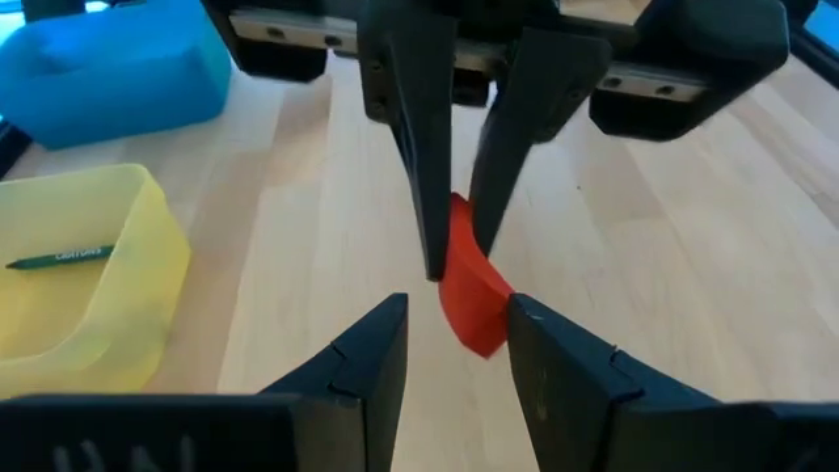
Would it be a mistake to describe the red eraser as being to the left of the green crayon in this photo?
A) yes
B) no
A) yes
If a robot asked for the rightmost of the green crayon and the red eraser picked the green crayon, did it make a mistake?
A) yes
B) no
A) yes
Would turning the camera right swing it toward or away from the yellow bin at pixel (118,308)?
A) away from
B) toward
A) away from
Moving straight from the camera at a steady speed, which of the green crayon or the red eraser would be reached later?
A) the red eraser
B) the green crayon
B) the green crayon
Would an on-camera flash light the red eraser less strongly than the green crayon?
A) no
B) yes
A) no
